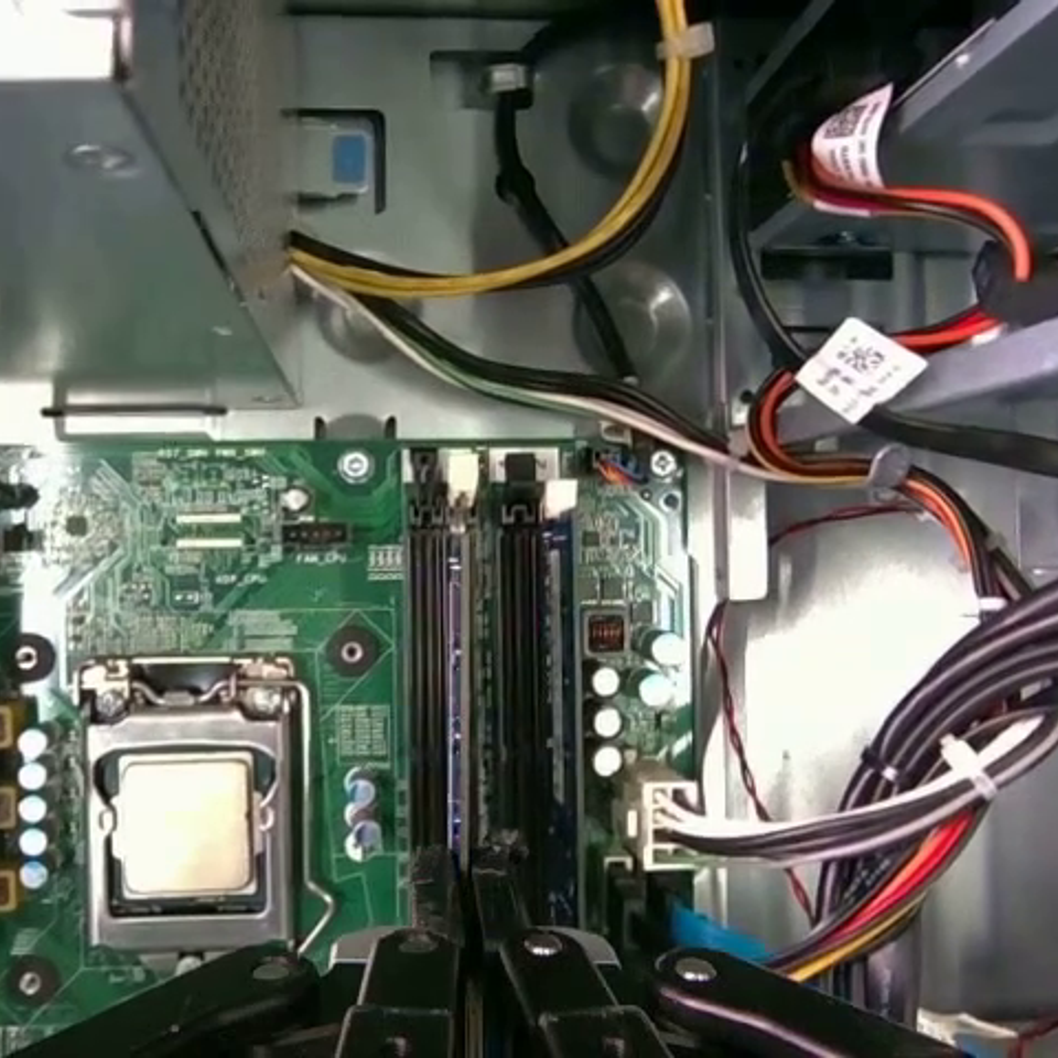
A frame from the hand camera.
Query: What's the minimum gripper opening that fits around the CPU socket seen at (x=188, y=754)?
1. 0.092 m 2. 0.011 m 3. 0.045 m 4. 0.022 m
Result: 3. 0.045 m
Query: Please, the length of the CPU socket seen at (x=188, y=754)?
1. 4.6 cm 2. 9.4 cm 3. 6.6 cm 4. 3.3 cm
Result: 3. 6.6 cm
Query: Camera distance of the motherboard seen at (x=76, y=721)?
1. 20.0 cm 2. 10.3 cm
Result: 1. 20.0 cm
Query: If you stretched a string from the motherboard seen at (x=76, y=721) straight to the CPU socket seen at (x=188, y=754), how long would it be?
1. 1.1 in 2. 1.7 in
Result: 1. 1.1 in
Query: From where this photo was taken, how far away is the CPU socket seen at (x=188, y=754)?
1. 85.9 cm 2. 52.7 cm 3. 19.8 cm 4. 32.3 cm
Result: 3. 19.8 cm
